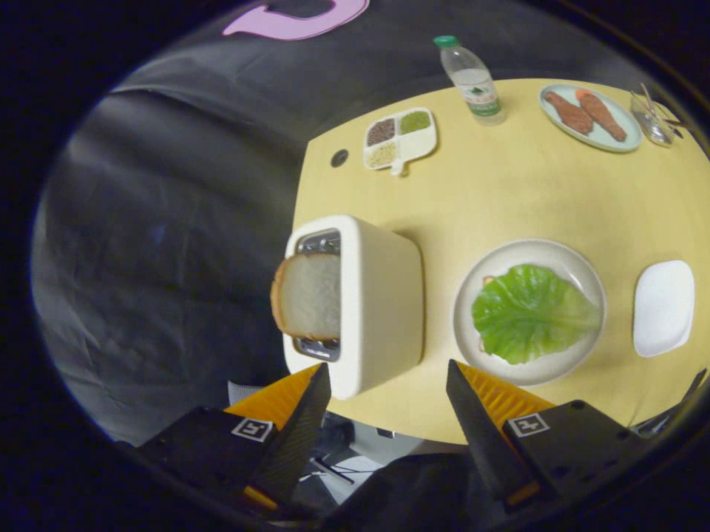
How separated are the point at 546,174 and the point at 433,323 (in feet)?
1.05

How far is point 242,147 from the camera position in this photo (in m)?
0.61

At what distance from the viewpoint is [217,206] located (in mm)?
646

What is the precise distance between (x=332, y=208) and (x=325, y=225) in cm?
27.0

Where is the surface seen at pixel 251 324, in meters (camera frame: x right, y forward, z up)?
(-0.352, 0.742, -0.215)

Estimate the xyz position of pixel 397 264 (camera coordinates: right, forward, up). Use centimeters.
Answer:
(5.1, 29.0, 0.3)

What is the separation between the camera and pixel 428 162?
0.38m

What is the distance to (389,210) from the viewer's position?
1.363 ft

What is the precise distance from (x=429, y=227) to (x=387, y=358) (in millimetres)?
233

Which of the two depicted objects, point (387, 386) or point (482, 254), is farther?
point (387, 386)

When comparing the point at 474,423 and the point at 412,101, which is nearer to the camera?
the point at 474,423

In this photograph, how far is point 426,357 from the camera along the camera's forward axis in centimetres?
33.1

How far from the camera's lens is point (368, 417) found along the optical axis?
0.37m

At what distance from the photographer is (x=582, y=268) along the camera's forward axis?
0.636 ft

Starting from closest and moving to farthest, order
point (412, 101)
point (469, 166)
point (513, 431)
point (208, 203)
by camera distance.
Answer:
point (513, 431)
point (469, 166)
point (412, 101)
point (208, 203)

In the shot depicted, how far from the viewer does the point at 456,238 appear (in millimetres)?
331

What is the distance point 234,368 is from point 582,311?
881 millimetres

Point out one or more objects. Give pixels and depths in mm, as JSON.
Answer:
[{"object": "round plate", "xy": [583, 263], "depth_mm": 191}, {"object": "lettuce leaf", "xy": [530, 313], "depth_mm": 230}, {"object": "toaster", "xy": [370, 302], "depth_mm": 230}, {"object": "yellow table", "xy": [541, 193], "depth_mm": 255}]
